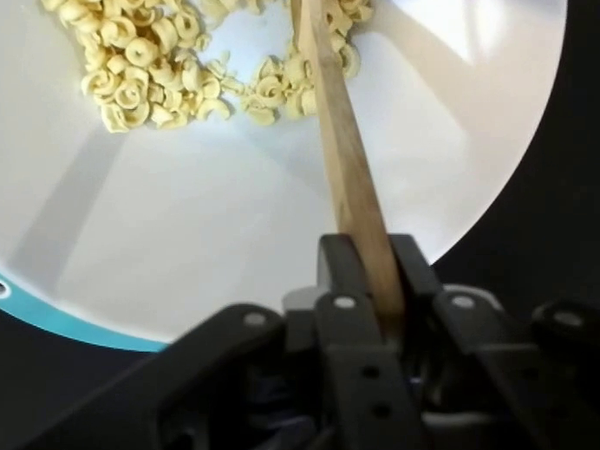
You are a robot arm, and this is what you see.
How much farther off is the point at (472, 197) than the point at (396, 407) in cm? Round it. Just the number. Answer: 21
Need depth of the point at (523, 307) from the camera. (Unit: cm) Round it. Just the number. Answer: 55
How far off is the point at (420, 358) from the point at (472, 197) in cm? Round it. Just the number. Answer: 18
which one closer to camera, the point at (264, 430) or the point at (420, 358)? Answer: point at (264, 430)
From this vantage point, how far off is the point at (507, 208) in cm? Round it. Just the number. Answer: 50
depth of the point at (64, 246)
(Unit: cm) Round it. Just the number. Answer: 33
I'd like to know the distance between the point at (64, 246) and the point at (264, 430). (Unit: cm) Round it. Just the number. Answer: 24
